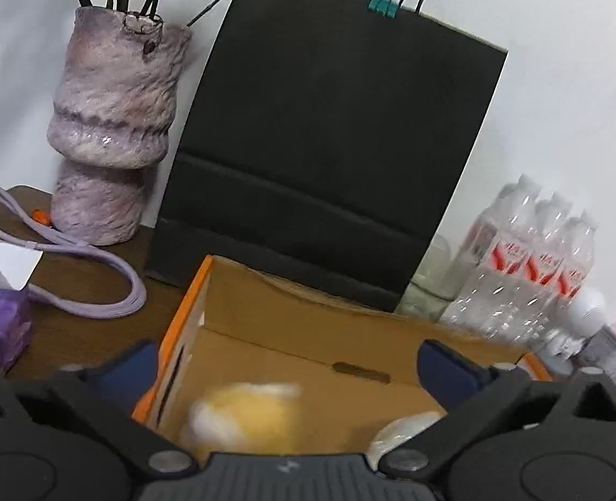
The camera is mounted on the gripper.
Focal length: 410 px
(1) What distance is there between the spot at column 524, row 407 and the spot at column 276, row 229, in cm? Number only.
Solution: 31.7
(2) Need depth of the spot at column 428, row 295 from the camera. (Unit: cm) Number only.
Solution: 47.6
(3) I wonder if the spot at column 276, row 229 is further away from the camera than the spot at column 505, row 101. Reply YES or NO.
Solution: NO
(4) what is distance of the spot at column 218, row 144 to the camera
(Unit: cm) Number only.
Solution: 34.7
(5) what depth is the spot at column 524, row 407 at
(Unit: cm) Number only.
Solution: 8.3
